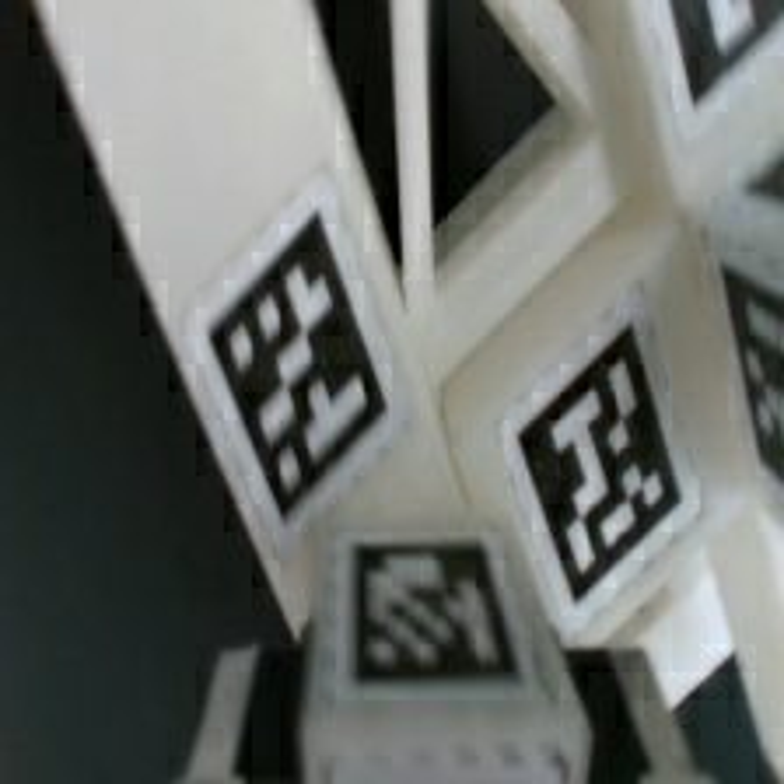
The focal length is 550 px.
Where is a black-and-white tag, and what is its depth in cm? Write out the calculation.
Location: (292, 351)
Opposite edges: (215, 391), (380, 333)
Apparent size = √((380 - 215)² + (391 - 333)²) = 175 px
Physical size ≈ 2.6 cm
Distance from the camera = focal length × physical size / apparent size = 550 × 2.6 / 175 = 8.2 cm
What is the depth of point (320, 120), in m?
0.08
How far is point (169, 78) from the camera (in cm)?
7.8
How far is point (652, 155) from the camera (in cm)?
8.6
